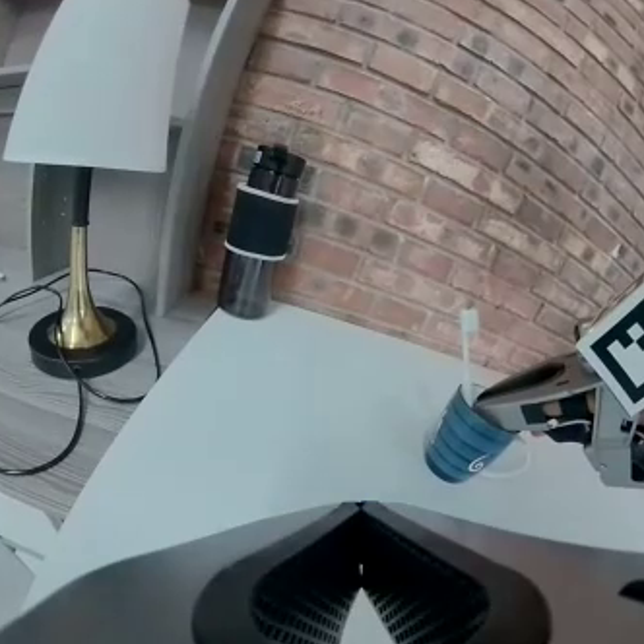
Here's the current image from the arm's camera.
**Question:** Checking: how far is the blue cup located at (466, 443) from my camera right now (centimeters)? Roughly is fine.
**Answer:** about 26cm

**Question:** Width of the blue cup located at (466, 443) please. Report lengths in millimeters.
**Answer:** about 62mm

